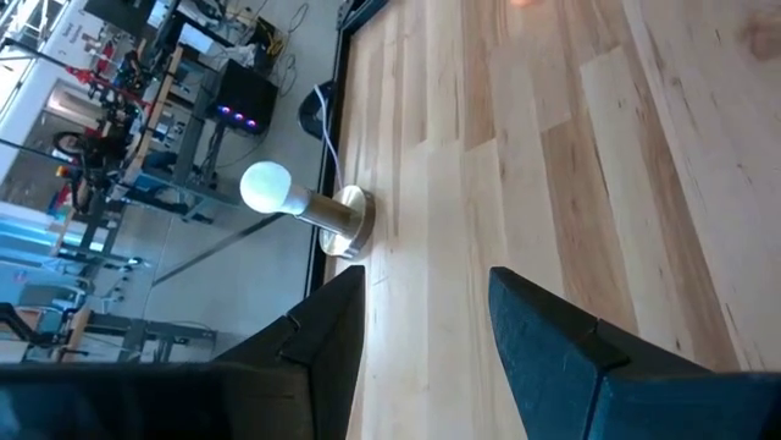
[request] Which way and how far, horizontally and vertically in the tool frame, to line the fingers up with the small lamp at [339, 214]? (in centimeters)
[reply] Left 7.8 cm, down 10.3 cm
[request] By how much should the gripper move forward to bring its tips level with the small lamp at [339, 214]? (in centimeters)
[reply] 37.4 cm
